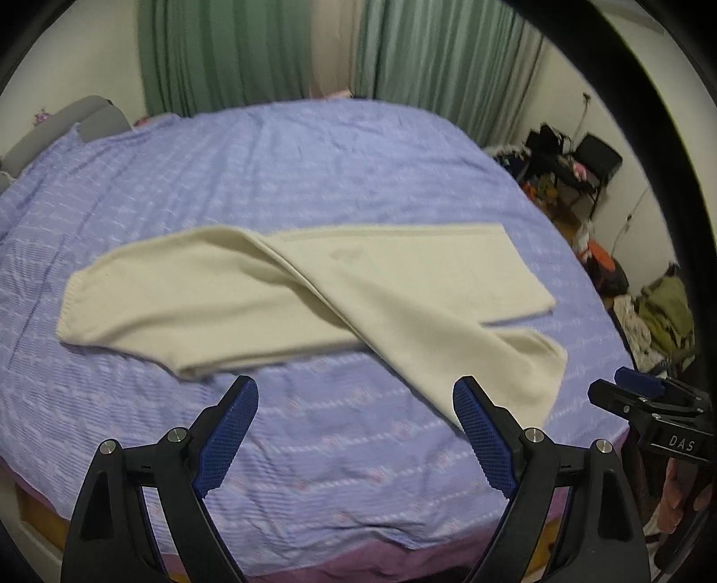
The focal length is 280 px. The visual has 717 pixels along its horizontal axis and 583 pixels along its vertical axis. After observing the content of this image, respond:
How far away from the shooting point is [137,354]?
30.8 centimetres

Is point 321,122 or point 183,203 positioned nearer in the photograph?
point 183,203

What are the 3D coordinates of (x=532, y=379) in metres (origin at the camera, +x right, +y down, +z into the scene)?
(0.270, 0.115, 0.351)

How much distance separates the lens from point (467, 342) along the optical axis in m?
0.355

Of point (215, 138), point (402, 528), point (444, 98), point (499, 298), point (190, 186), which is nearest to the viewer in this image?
point (402, 528)

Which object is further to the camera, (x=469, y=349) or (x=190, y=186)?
(x=190, y=186)

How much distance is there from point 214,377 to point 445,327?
31.4 cm

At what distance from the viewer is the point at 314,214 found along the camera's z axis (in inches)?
19.99

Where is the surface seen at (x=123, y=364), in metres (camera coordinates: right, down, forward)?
(-0.356, 0.092, 0.303)

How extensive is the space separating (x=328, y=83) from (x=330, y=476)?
7.413ft

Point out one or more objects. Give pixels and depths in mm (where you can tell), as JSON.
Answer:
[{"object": "chair", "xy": [598, 157]}, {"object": "bed", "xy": [313, 170], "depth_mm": 611}, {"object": "pants", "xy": [313, 286], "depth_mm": 380}, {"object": "headboard", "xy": [84, 116]}]

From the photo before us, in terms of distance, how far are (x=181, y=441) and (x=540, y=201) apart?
103.15 inches

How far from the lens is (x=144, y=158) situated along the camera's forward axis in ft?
2.244

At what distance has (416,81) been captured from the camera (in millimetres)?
1554

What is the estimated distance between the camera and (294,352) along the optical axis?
1.124 feet

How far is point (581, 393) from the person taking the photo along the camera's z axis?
345 millimetres

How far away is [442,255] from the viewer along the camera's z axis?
480mm

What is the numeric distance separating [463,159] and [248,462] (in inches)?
38.75
